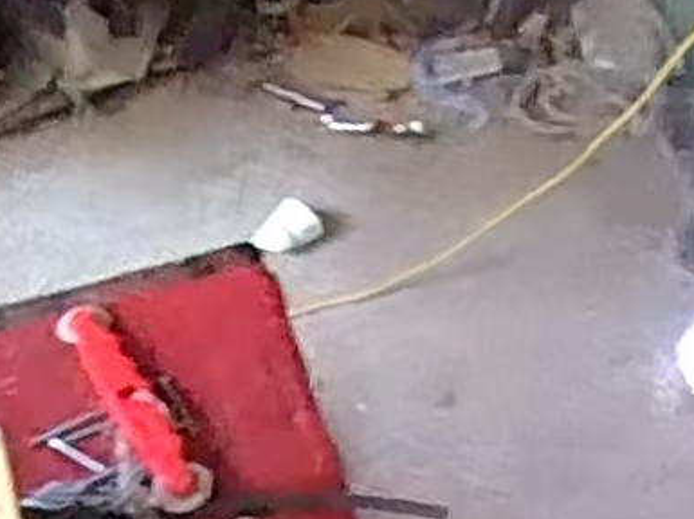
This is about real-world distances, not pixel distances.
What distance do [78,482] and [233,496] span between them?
4.02 inches

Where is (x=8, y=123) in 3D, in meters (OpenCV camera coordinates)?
(-0.623, -0.251, 2.428)

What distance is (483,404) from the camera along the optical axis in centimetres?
185.6

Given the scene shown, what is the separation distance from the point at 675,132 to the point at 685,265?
0.881 ft

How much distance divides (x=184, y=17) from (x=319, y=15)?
38.0cm

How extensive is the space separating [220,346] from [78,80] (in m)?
1.646

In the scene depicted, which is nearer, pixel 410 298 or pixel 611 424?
pixel 611 424

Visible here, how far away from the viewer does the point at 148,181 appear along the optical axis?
2349mm

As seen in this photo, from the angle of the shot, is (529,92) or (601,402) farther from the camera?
(529,92)

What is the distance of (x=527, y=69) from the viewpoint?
7.739ft

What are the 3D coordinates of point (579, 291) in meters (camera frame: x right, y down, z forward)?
(0.372, 0.050, 1.973)

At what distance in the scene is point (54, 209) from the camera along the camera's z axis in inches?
89.20

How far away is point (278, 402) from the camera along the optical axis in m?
0.843

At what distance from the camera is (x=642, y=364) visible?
1.858m

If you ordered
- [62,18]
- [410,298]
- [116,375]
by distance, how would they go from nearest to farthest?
[116,375]
[410,298]
[62,18]

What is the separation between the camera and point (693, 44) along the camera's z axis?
1918 mm

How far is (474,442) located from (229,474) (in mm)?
1058

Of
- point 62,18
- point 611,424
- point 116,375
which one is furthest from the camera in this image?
point 62,18

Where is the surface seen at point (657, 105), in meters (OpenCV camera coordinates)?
(0.529, -0.265, 2.094)

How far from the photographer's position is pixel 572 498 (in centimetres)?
172.0

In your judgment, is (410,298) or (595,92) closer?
(410,298)

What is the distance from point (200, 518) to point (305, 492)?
0.067m

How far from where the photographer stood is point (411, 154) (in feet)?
7.591
